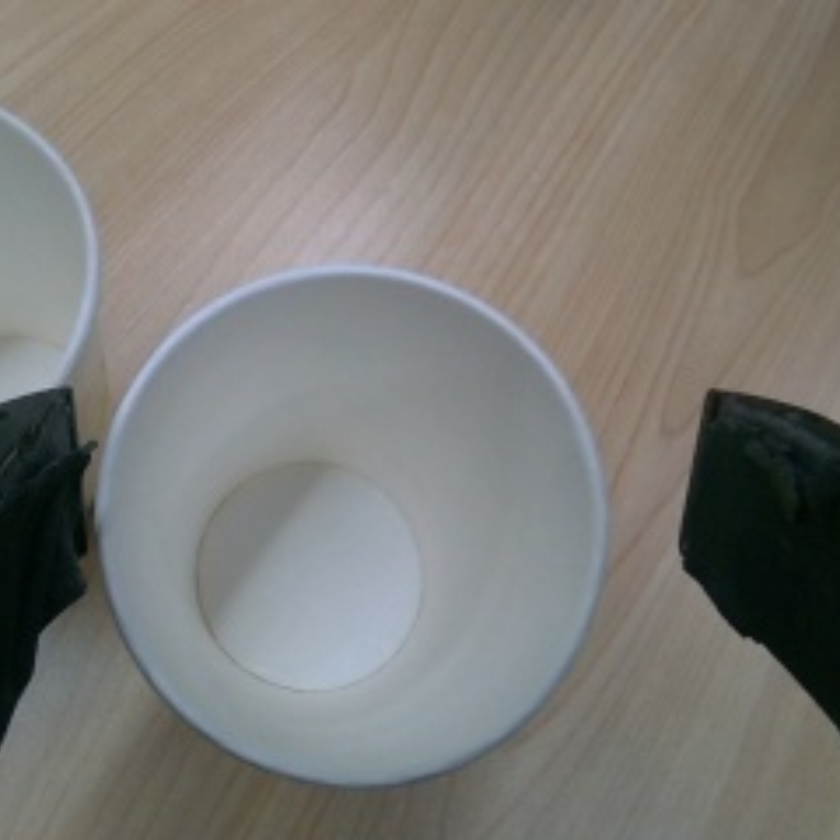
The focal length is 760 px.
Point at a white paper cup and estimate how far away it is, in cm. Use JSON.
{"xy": [386, 428], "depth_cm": 14.5}
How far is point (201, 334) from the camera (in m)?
0.099
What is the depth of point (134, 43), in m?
0.228
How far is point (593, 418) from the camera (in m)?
0.198
